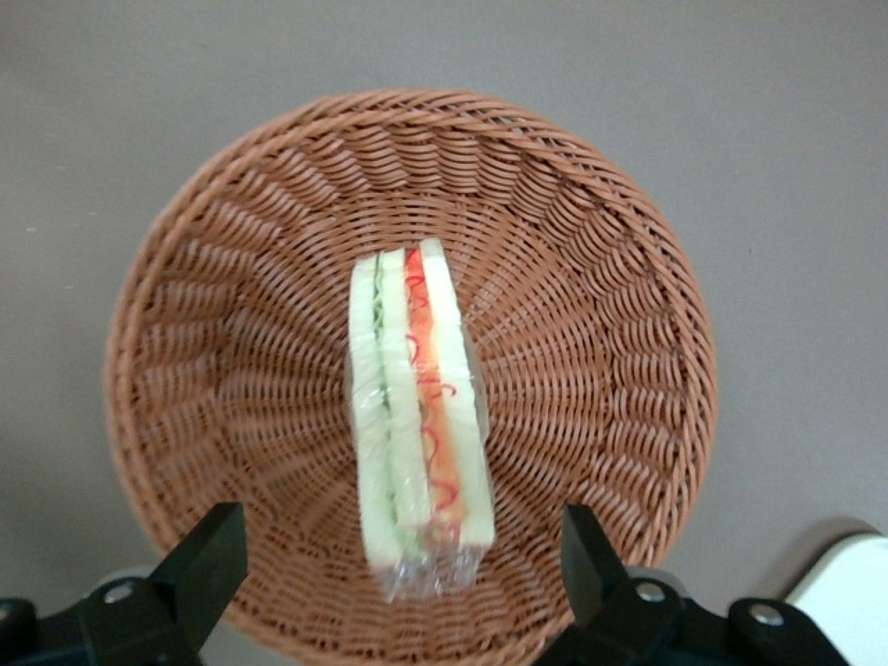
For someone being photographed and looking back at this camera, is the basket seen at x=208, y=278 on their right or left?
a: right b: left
a: right
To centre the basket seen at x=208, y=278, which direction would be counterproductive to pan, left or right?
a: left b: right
b: right
